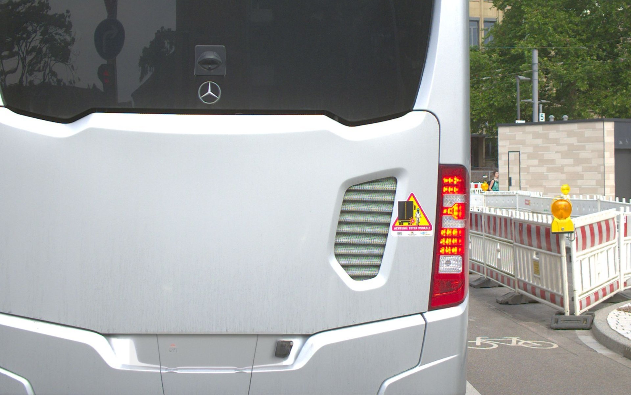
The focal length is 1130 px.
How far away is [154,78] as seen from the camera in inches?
205

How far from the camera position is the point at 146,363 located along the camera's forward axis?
5208 millimetres

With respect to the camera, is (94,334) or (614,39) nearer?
(94,334)

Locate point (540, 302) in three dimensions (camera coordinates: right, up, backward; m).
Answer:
(2.70, -1.28, -13.37)

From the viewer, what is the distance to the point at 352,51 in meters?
5.29

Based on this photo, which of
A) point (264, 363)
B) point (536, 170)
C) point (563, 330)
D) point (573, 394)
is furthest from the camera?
point (536, 170)

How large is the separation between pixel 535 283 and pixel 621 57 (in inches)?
2695

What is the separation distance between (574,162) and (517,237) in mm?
16327

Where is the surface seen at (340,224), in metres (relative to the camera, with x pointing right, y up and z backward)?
(0.13, -0.14, -5.16)

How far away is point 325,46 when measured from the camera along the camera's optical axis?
526 cm

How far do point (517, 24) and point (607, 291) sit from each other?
229 ft

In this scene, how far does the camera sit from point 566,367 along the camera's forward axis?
29.9 feet

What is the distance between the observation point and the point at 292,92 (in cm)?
522

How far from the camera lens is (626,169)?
28969mm

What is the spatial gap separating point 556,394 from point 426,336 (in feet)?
10.2

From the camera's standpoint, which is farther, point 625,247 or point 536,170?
point 536,170

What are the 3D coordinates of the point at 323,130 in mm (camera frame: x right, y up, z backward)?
(47, 288, -5194)

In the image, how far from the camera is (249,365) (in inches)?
204

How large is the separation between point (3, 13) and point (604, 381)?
17.8 feet

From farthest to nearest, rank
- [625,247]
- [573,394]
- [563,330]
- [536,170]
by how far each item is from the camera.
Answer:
1. [536,170]
2. [625,247]
3. [563,330]
4. [573,394]

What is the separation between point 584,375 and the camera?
28.8 ft

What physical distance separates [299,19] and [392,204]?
96 cm

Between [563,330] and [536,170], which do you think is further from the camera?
[536,170]
